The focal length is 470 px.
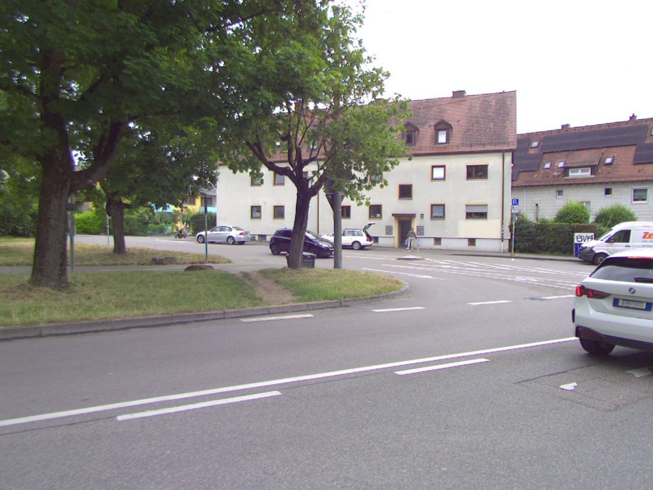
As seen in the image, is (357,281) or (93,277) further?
(357,281)

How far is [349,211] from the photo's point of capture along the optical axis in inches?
1486

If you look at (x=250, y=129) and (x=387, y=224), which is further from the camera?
(x=387, y=224)

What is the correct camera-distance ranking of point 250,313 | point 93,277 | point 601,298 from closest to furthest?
point 601,298 < point 250,313 < point 93,277

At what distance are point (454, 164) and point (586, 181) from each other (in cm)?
1630

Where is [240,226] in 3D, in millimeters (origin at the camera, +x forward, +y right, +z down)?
(35759, -6649, -1340)

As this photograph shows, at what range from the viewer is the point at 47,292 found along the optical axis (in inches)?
335

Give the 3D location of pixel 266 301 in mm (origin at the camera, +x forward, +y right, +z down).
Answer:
(9775, -1252, 1127)

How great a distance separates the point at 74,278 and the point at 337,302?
6.05 meters

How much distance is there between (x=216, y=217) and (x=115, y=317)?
35143 mm

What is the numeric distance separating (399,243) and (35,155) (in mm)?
30024

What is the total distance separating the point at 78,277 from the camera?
36.0ft

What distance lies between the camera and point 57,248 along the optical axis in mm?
9051

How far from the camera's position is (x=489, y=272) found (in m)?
18.5

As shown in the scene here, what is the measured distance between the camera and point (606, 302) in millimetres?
5740

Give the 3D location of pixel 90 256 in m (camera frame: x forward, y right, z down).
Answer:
(18.64, -9.55, 0.45)

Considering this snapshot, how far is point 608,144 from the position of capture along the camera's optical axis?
144ft

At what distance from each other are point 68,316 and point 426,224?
101ft

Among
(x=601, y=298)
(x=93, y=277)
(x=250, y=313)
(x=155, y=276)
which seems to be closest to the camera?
(x=601, y=298)

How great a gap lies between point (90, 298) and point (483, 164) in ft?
115

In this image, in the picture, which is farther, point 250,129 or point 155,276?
point 155,276

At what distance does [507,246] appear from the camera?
34110 mm

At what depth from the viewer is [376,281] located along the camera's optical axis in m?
12.8
